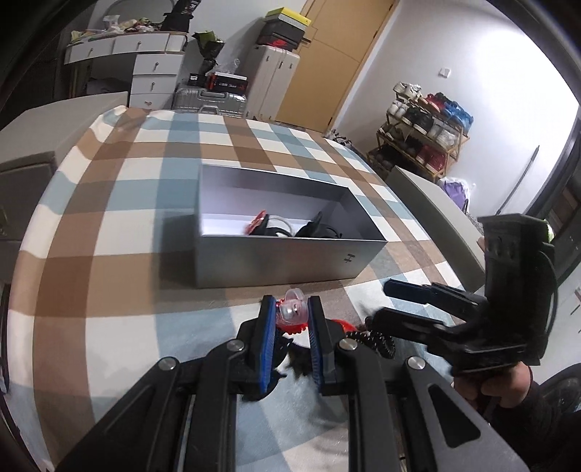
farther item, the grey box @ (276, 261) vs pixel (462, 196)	Pixel (462, 196).
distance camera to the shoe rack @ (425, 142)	127 centimeters.
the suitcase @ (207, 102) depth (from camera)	108 centimeters.
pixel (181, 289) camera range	17 centimeters.
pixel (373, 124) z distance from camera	189 centimeters.
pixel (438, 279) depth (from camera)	34 centimeters.
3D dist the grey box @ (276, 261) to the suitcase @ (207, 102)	137 centimeters.
